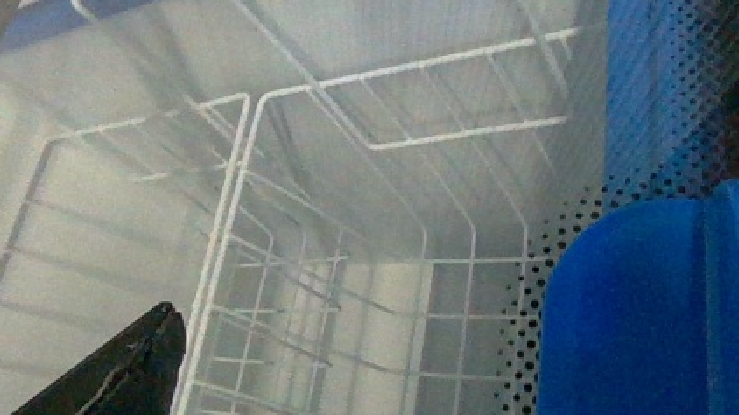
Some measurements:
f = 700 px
To point the jaws dead-on at the handle at column 643, row 405, how much should they move horizontally and vertically in the gripper's own frame?
Answer: 1.2 in right, 0.6 in down
